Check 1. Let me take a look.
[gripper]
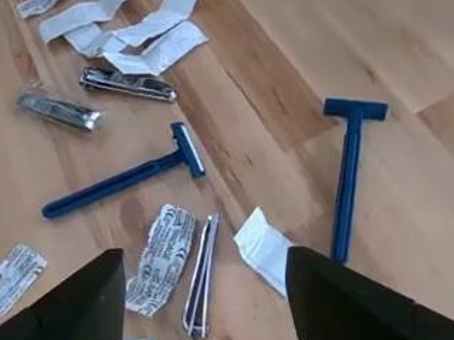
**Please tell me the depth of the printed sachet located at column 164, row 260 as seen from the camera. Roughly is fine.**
~283 millimetres

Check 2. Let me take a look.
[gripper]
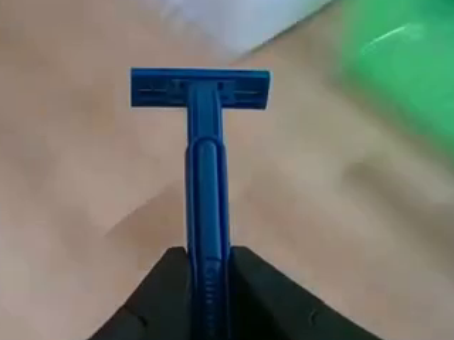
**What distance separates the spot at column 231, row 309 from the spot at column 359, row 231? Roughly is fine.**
~120 millimetres

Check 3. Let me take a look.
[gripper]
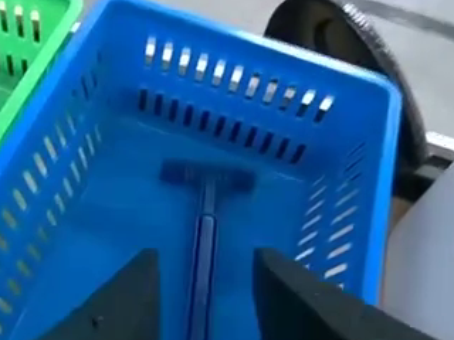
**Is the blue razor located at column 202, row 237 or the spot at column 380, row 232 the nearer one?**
the spot at column 380, row 232

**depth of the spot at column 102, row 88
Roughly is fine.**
~180 millimetres

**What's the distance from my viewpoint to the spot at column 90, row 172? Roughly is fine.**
~186 millimetres

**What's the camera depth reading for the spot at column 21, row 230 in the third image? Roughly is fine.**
~145 millimetres

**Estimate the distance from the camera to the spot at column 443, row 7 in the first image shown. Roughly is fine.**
~361 millimetres

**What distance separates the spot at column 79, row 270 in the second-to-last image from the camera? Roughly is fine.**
~170 millimetres

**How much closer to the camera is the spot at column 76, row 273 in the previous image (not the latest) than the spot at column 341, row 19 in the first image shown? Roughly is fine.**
197 millimetres

